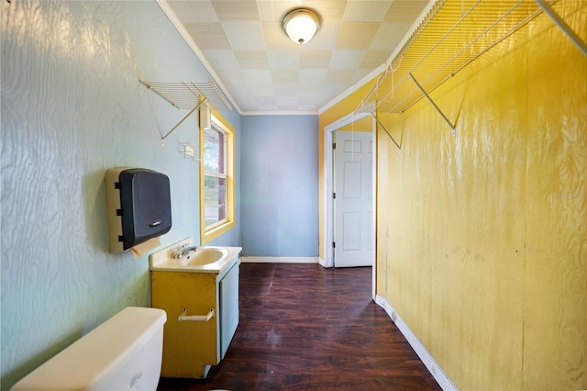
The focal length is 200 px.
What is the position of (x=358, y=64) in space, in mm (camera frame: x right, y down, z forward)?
(644, -1302, 2025)

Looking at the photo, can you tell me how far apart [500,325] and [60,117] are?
200 cm

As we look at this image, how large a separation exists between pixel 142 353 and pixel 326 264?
2.56 meters

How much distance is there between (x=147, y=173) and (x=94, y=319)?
0.71 meters

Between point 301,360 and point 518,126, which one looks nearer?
point 518,126

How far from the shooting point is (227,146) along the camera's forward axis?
116 inches

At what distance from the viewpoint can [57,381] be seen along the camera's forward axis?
58cm

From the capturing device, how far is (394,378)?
1.31 metres

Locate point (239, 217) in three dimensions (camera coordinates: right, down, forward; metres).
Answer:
(-0.87, 0.36, 3.29)

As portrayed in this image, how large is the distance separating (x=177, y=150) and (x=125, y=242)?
0.82 m

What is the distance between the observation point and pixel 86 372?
61 cm

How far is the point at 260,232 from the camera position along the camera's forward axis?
132 inches

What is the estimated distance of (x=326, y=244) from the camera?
307cm

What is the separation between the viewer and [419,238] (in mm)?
1495

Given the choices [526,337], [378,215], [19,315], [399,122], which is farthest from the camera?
[378,215]

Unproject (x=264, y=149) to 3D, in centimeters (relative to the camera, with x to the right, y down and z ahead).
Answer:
(-47, -75, 329)

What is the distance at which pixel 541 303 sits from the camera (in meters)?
0.75

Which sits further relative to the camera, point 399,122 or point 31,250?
point 399,122

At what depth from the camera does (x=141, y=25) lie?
3.86ft

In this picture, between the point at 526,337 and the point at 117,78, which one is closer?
the point at 526,337

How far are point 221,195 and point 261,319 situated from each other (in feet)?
5.58

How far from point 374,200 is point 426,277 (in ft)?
3.02

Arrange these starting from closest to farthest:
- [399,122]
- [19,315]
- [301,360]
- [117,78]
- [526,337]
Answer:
[19,315], [526,337], [117,78], [301,360], [399,122]
